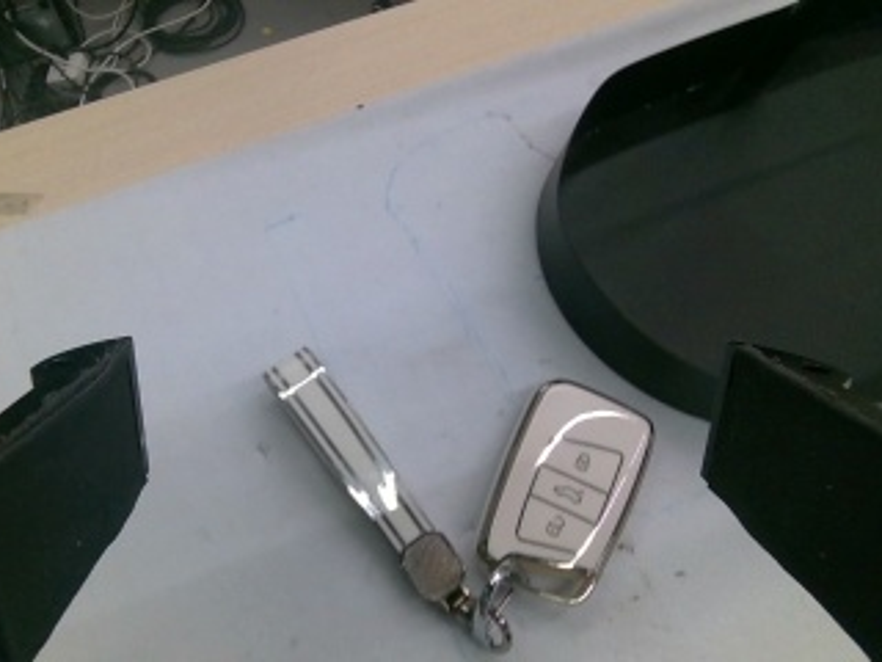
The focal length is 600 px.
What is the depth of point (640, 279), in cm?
23.0
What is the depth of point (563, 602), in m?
0.176
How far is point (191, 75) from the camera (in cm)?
31.8
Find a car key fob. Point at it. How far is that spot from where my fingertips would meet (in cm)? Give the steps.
Where the fingertips would meet: at (415, 370), depth ~ 11.4 cm
Car key fob: at (577, 453), depth ~ 18.5 cm
Ahead = object depth - fingertip depth = 18.5 - 11.4 = 7.1 cm
Right of the fingertips ~ 5.7 cm
Down from the fingertips ~ 3.1 cm
Straight-line distance = sqrt(ahead**2 + right**2 + down**2) = sqrt(7.1**2 + 5.7**2 + 3.1**2) = 9.6 cm
